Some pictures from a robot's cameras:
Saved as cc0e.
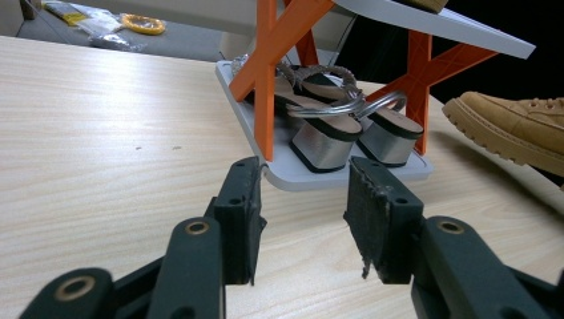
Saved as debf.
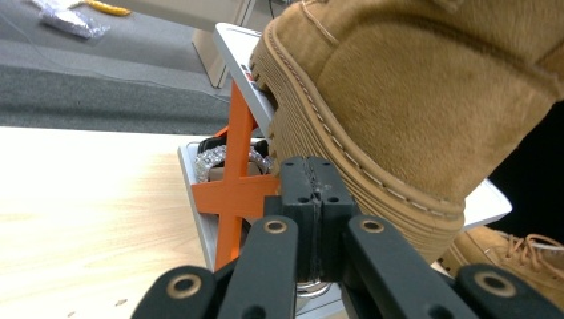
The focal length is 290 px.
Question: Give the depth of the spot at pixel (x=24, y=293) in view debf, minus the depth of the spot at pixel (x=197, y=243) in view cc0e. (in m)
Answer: 0.148 m

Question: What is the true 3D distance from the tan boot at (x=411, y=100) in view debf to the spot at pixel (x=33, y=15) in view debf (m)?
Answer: 1.969 m

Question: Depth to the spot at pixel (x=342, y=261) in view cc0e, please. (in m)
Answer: 0.232 m

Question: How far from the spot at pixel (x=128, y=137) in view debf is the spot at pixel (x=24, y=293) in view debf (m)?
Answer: 0.192 m

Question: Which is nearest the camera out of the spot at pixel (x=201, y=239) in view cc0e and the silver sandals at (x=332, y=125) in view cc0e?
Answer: the spot at pixel (x=201, y=239) in view cc0e

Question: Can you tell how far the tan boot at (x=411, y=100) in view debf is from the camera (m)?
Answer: 0.139 m

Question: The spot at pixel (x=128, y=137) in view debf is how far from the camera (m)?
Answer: 0.356 m

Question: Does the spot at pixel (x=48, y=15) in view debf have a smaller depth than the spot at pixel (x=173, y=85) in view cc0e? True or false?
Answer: false

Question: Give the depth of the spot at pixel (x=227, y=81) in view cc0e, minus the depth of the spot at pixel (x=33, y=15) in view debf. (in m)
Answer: -1.053 m

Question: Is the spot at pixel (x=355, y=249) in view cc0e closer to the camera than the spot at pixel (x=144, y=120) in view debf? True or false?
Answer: true

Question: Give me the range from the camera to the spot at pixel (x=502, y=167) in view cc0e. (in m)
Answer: 0.483 m

